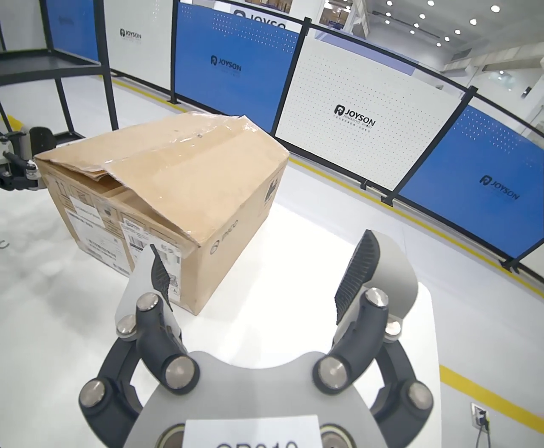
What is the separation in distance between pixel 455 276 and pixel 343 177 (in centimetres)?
136.9

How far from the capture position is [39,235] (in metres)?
0.352

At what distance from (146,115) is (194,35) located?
40.37 inches

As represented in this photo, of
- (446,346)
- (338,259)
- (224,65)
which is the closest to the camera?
(338,259)

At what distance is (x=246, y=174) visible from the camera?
30.9cm

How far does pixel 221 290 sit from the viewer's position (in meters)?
0.357

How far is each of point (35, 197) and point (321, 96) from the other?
225.5 centimetres

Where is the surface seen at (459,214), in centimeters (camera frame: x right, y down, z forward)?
(204.6, -14.8, 197.4)

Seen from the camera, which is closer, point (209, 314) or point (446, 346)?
point (209, 314)

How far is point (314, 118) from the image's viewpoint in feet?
6.900

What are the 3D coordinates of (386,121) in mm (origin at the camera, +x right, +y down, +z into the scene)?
(1197, -1002, 1839)

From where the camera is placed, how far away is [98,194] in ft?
0.748

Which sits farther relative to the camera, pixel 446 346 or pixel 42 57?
pixel 446 346

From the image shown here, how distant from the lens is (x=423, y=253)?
1.683 meters

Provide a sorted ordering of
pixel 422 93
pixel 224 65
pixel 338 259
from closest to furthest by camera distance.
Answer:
pixel 338 259 → pixel 422 93 → pixel 224 65

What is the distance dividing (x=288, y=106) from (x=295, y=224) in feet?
6.886

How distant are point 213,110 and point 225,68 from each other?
0.493 meters

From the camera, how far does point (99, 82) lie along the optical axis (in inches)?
101.35

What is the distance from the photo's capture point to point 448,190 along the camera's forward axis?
190.5cm

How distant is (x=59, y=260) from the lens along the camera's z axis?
1.087ft

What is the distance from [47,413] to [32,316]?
0.128 metres

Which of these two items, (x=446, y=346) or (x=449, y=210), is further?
(x=449, y=210)

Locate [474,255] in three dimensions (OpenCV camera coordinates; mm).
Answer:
(2132, 260, 1904)
